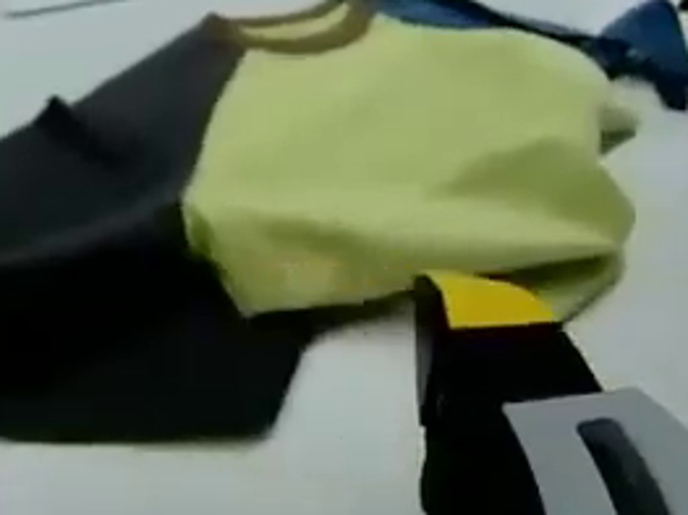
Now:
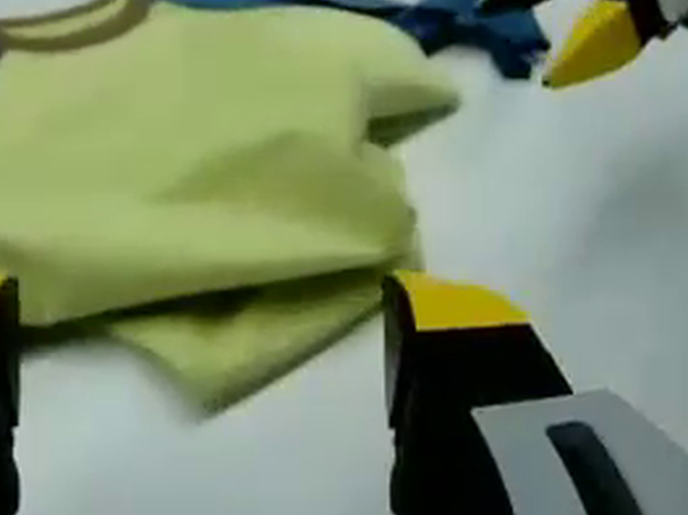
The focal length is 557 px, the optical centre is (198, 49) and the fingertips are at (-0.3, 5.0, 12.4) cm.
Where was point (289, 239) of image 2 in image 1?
[544, 232]
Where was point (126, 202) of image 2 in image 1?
[405, 196]
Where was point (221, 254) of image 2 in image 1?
[484, 245]
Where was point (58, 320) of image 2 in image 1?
[368, 298]
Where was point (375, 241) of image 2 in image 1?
[607, 237]
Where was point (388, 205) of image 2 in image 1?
[616, 207]
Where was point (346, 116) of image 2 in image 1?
[591, 132]
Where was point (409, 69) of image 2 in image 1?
[604, 93]
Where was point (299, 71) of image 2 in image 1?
[542, 89]
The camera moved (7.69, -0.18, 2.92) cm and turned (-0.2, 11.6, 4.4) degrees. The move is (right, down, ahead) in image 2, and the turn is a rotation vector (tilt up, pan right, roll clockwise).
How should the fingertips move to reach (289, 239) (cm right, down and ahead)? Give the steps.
Same point in image 1: (544, 232)
Lens distortion: too large to triangulate
Depth: about 18.2 cm
Right of the camera: about 3.1 cm
Down from the camera: about 6.5 cm
From the fingertips = (right, down, depth) - fingertips = (3.1, 6.5, 18.2) - (-0.3, 5.0, 12.4) = (3.4, 1.5, 5.8) cm
Between the fingers? no
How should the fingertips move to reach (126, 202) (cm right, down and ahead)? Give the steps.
Same point in image 1: (405, 196)
Lens distortion: too large to triangulate
Depth: about 19.8 cm
Right of the camera: about -2.7 cm
Down from the camera: about 5.6 cm
From the fingertips = (right, down, depth) - fingertips = (-2.7, 5.6, 19.8) - (-0.3, 5.0, 12.4) = (-2.4, 0.6, 7.4) cm
Between the fingers? no
